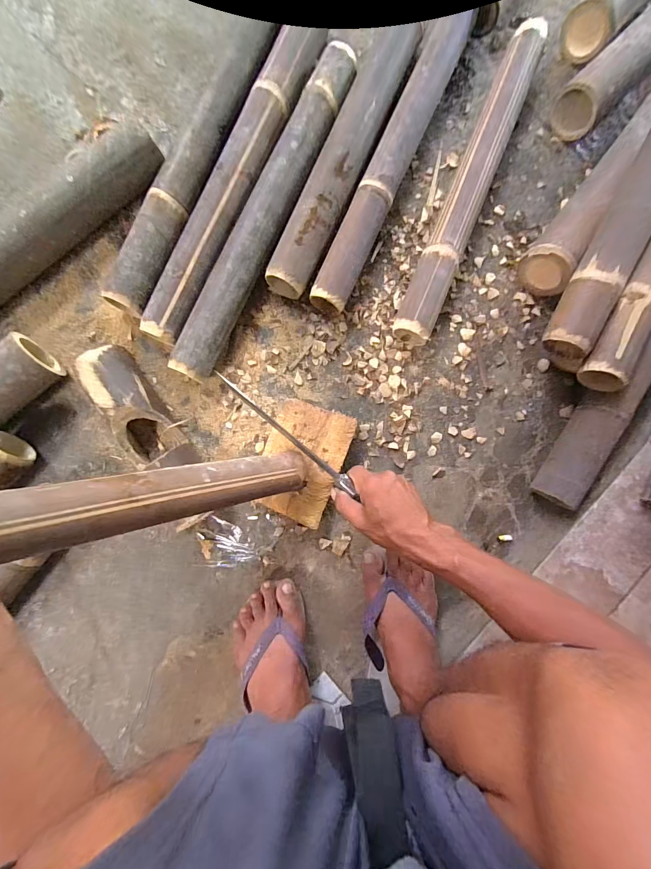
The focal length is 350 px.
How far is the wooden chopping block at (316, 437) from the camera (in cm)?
53.1
